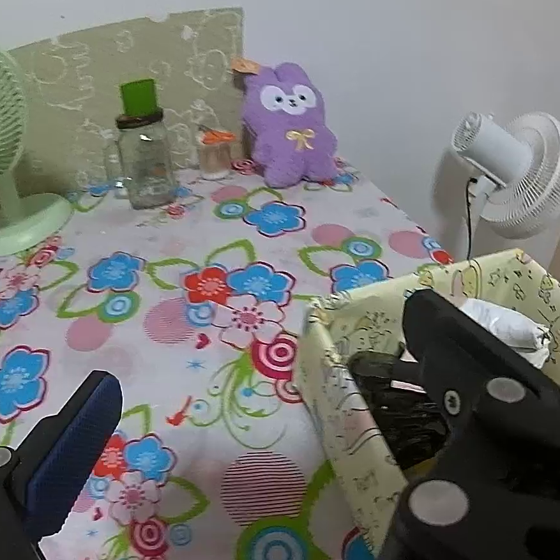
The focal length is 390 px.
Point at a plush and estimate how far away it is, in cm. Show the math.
Location: (291, 123)
Edges: (249, 134), (325, 118)
Size in pixels = √((325 − 249)² + (134 − 118)²) = 78 px
True size ≈ 12.5 cm
Depth = focal length × true size / size in pixels = 390 × 12.5 / 78 = 62.5 cm
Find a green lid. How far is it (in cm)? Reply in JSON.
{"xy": [140, 99], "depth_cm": 48.6}
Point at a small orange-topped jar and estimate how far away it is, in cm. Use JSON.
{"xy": [214, 155], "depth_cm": 61.3}
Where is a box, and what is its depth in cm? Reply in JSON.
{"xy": [342, 430], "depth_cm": 19.2}
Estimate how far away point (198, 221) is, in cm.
52.4
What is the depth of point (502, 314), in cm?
21.3
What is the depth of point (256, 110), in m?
0.591
